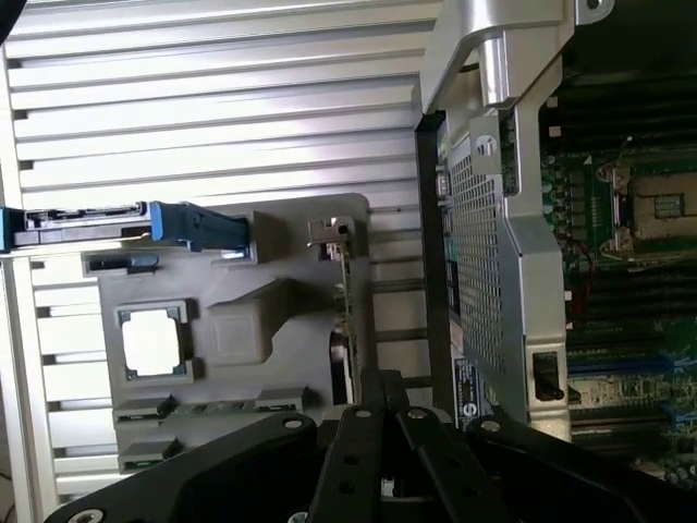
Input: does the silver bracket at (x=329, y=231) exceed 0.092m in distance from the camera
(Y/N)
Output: Y
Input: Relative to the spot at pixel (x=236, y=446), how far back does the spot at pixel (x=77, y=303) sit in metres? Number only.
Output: 0.255
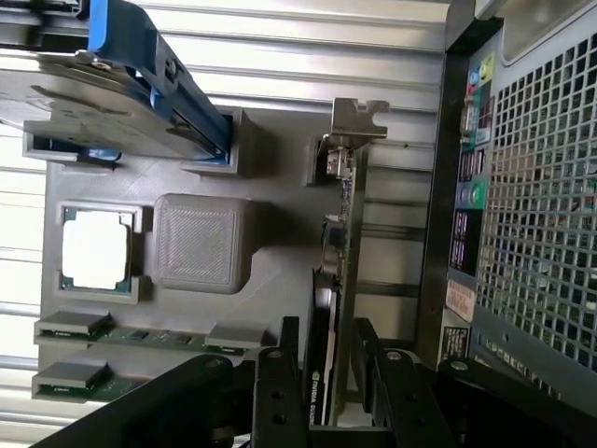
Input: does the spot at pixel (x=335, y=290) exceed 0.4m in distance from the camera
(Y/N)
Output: N
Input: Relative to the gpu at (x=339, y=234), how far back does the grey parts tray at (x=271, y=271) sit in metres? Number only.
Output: 0.072
